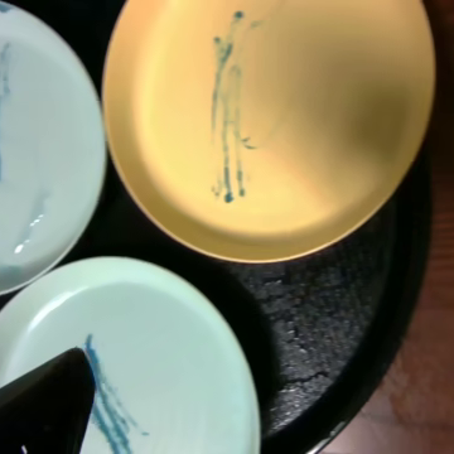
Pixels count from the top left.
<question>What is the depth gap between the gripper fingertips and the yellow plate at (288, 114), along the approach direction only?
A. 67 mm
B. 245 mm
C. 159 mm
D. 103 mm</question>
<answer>C</answer>
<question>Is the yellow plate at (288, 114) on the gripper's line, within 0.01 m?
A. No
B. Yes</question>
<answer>A</answer>
